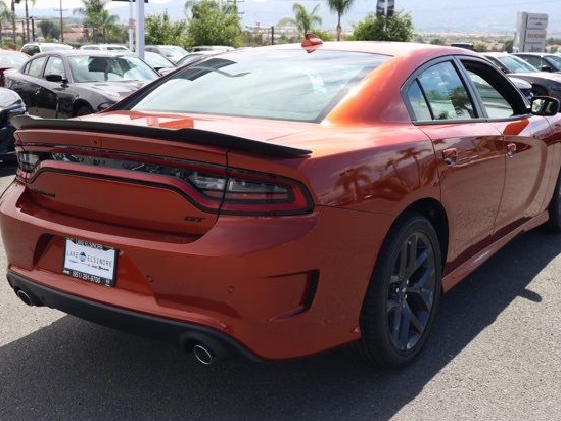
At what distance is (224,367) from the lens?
3.20 meters

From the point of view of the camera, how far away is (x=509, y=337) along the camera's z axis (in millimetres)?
3584

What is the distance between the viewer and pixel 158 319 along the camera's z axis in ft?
8.29

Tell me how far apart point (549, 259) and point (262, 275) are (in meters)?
3.27

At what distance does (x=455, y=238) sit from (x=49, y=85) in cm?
853

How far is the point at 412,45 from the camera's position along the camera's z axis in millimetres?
3842

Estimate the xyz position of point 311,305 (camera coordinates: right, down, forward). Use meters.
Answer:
(0.12, 0.36, 2.55)

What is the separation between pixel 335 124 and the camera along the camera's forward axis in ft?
9.79

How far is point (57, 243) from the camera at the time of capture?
2834 mm

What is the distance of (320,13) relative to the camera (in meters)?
45.5

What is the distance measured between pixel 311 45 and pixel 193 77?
28.0 inches

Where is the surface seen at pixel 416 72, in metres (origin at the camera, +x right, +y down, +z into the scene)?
(0.70, -0.71, 3.46)

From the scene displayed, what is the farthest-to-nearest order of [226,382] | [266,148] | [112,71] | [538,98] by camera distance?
[112,71]
[538,98]
[226,382]
[266,148]

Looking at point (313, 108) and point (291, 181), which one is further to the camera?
point (313, 108)

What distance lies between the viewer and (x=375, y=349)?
9.73ft

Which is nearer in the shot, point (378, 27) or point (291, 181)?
point (291, 181)

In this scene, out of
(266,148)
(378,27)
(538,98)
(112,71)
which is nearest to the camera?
(266,148)

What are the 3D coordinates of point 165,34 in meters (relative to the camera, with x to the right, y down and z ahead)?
(-6.89, -10.52, 40.00)

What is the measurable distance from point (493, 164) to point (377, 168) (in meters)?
1.26

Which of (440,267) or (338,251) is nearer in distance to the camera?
(338,251)

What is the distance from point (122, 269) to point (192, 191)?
437mm

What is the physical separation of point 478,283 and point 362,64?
1790 mm

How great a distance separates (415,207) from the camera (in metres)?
3.18
